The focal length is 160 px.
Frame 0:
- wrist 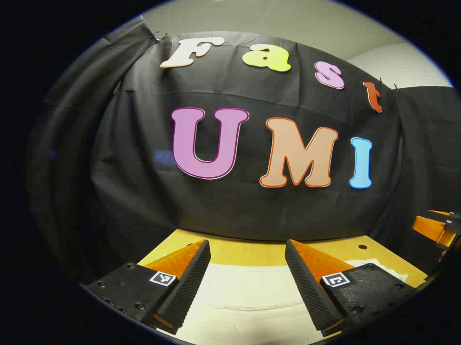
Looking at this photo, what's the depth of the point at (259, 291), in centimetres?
roughly 29.4 centimetres
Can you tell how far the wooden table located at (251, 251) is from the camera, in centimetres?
roughly 53.6 centimetres
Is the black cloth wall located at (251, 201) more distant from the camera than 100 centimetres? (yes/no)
no
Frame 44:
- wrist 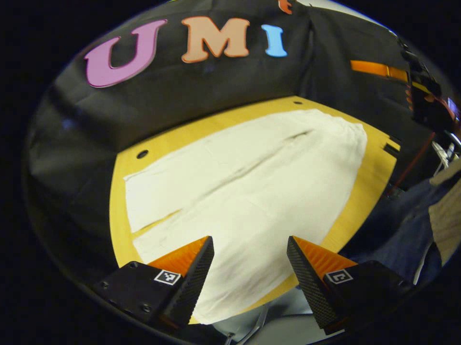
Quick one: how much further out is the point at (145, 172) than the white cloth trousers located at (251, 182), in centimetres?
roughly 8.8 centimetres
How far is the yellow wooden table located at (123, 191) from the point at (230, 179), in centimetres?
roughly 31.1 centimetres
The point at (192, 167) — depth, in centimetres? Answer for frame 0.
roughly 54.4 centimetres
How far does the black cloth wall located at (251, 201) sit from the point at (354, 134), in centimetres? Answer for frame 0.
roughly 54.5 centimetres
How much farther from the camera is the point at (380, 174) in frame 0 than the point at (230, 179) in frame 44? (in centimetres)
13.0 centimetres
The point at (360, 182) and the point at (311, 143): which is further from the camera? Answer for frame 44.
the point at (311, 143)
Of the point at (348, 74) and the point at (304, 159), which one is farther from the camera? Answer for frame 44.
the point at (348, 74)
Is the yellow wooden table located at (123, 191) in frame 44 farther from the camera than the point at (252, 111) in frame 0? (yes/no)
no
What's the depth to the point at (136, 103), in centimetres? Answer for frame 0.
roughly 49.8 centimetres
